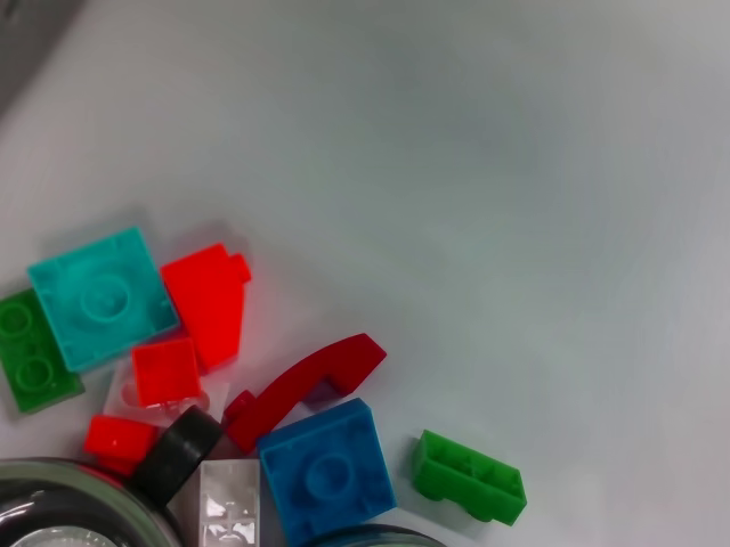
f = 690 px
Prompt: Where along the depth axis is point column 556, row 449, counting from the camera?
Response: 215 millimetres

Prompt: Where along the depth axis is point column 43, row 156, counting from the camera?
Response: 208 millimetres

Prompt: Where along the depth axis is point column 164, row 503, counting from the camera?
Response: 175 millimetres

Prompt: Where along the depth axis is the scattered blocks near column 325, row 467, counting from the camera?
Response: 191 millimetres

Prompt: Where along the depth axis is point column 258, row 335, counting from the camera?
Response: 207 millimetres

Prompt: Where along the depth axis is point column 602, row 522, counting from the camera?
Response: 212 millimetres

